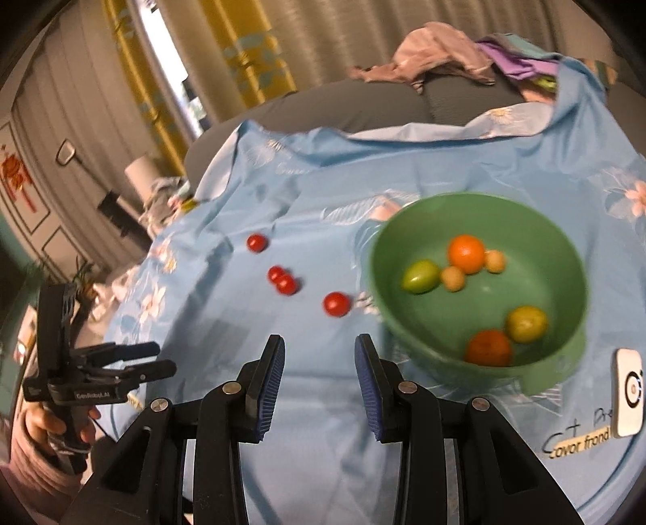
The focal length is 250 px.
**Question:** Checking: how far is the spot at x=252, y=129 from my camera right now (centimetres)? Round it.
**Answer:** About 57 centimetres.

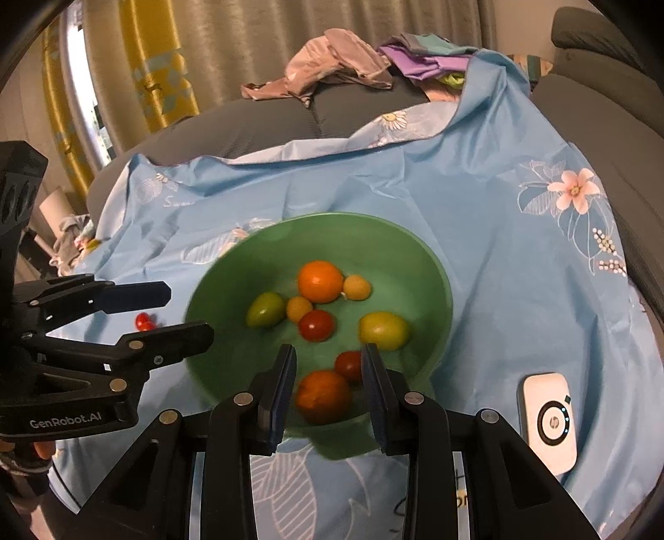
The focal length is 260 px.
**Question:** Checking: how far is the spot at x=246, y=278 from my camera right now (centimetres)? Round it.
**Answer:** About 25 centimetres.

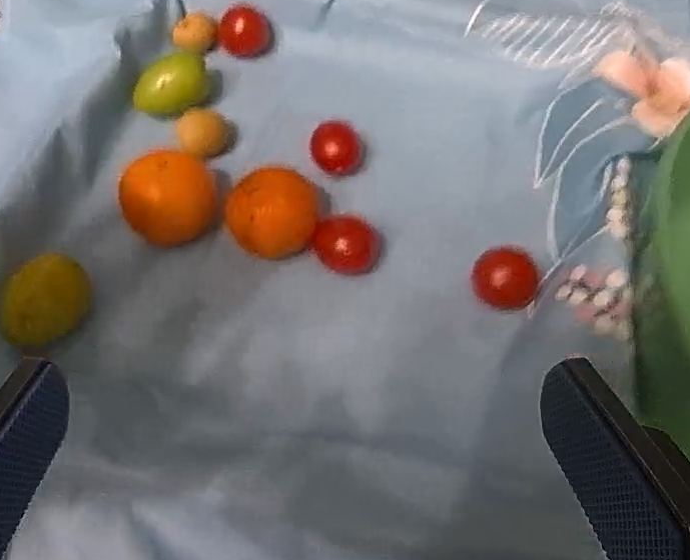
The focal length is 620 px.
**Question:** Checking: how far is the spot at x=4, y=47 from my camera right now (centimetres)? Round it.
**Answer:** About 36 centimetres.

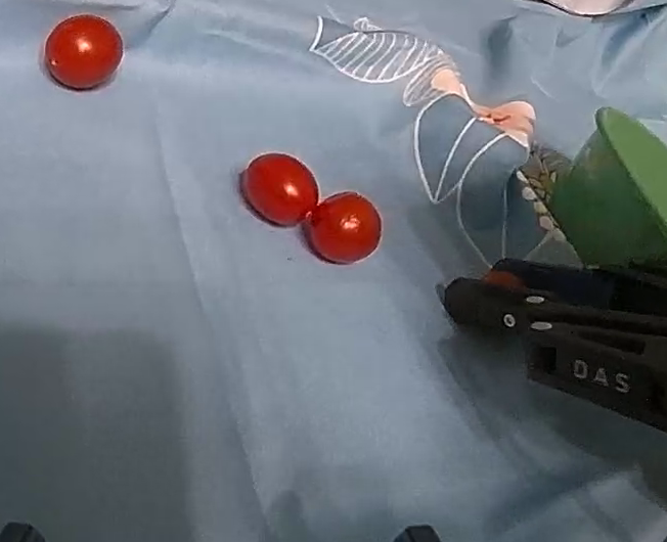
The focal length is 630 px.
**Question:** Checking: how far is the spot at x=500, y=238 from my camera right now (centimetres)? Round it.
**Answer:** About 31 centimetres.

